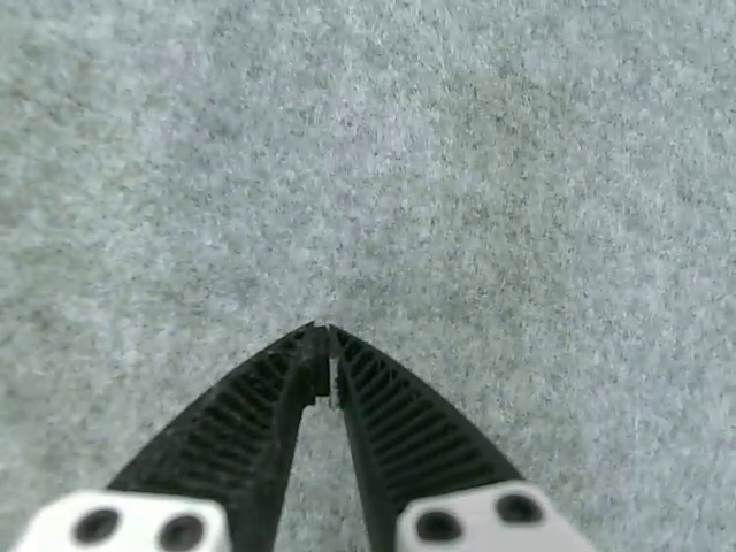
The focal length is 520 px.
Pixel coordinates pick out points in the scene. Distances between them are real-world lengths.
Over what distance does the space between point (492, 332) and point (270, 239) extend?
0.265ft

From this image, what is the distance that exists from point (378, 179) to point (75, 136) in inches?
3.41

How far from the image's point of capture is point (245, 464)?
0.087 metres

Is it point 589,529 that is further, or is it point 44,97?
point 589,529

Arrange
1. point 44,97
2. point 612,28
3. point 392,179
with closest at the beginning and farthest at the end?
point 44,97, point 392,179, point 612,28

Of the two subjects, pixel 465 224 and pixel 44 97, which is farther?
pixel 465 224

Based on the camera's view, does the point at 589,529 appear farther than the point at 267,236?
Yes

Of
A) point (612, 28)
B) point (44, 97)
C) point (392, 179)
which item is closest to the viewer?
point (44, 97)

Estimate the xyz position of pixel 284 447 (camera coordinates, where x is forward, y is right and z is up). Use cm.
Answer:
(10.0, -1.5, -3.4)

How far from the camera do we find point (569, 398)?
18.7 cm

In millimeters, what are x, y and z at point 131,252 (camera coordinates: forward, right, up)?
(144, -63, 5)

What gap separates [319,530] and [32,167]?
0.131 m

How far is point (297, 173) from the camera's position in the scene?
0.159m

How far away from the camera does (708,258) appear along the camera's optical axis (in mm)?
207

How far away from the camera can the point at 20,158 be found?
0.449 ft

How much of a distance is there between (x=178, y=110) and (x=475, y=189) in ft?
0.317

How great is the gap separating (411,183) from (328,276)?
41 mm

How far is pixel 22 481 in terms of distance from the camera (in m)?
0.136

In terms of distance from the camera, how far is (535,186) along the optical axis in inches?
7.27

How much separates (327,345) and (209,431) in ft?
0.132

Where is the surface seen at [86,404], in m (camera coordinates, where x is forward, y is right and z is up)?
(0.141, -0.074, -0.036)

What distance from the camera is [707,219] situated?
208 mm

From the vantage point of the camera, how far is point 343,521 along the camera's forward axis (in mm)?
162
